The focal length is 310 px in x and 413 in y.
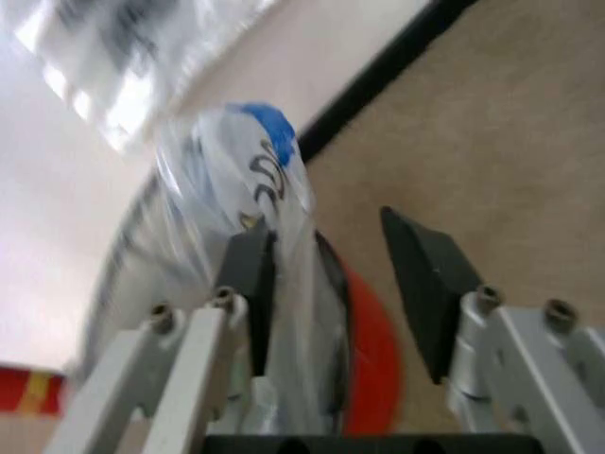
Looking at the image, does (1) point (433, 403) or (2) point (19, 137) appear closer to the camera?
(1) point (433, 403)

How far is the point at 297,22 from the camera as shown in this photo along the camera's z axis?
15.73 inches

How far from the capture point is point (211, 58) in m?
0.360

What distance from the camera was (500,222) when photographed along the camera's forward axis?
341mm

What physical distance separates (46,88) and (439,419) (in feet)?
1.771

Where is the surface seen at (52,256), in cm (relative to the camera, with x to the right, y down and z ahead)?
(-43.6, 3.4, 53.2)

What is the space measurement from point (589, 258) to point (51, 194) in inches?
26.56

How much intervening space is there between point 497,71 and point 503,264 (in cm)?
19.5

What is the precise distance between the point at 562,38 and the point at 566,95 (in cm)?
6.1

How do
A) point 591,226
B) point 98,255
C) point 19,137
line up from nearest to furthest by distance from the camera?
1. point 591,226
2. point 19,137
3. point 98,255

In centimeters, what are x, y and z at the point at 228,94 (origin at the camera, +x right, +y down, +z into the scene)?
(-10.2, -14.4, 43.0)

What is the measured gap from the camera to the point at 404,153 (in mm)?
438

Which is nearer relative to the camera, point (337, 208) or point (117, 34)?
point (117, 34)

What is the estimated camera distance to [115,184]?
0.477 metres

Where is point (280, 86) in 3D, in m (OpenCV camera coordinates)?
(-0.030, -0.158, 0.449)

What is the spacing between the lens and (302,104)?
47.7cm

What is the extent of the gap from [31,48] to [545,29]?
582 millimetres

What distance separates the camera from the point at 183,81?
37.1cm

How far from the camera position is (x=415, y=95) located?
45.4 centimetres

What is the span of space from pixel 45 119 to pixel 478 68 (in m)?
0.573

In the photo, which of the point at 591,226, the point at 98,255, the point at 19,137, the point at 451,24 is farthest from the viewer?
the point at 98,255

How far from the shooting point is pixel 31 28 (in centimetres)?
30.4

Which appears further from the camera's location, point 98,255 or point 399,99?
point 98,255
